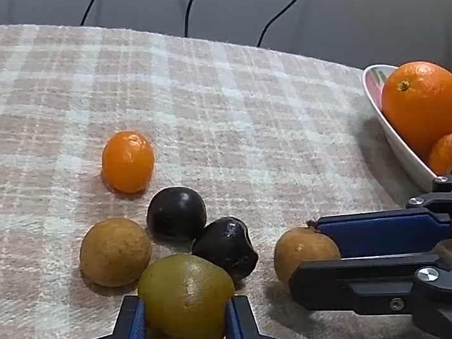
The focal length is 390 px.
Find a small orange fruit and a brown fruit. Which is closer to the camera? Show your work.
Small orange fruit: at (128, 155), depth: about 16.6 cm
Brown fruit: at (114, 256), depth: about 13.2 cm
Depths: 13.2 < 16.6
Answer: brown fruit
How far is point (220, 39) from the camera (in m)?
0.492
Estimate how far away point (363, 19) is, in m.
0.480
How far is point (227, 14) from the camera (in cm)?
46.2
